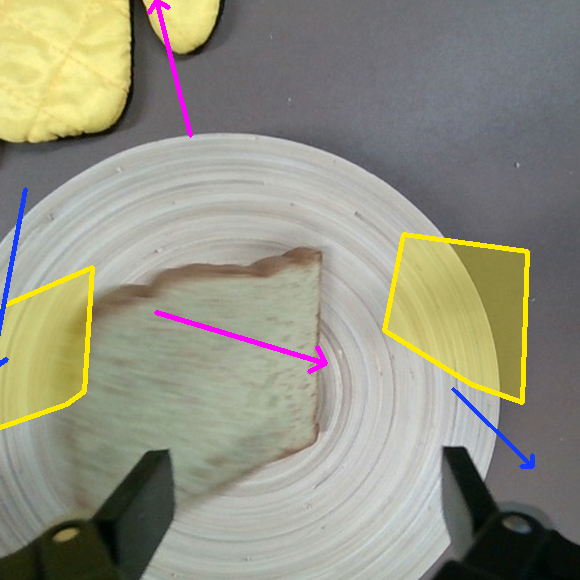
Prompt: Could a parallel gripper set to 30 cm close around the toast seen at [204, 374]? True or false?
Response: true

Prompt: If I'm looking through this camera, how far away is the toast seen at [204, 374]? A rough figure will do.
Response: about 27 cm

